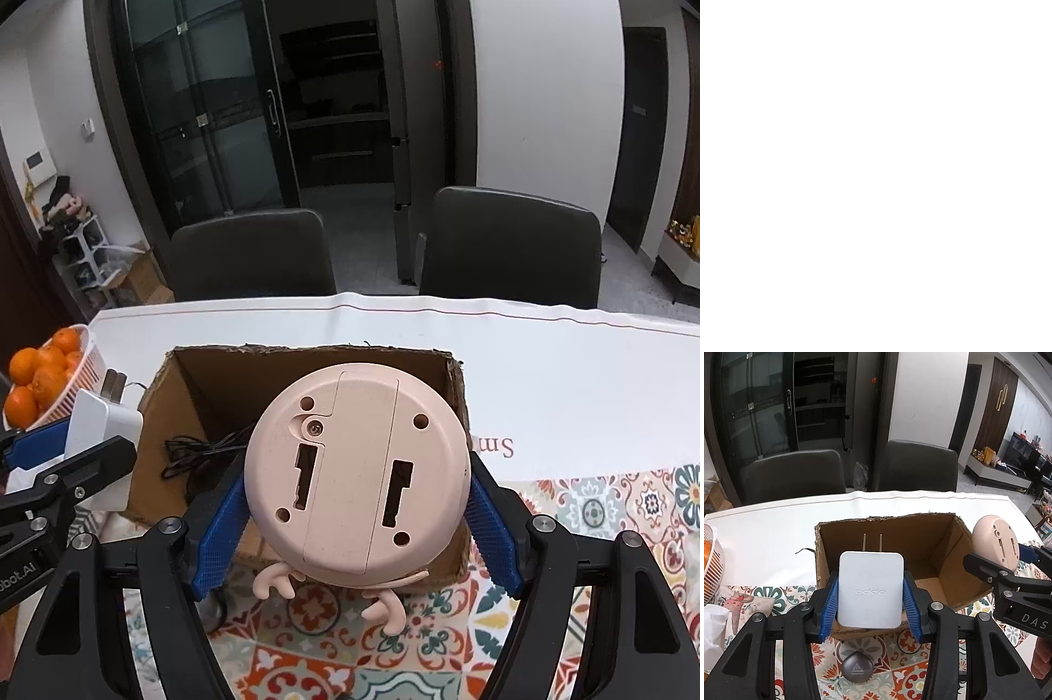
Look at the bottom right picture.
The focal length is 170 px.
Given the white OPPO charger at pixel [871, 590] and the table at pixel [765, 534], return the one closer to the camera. The white OPPO charger
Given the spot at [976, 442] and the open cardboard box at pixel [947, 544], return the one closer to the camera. The open cardboard box at pixel [947, 544]
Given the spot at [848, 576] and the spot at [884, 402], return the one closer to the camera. The spot at [848, 576]
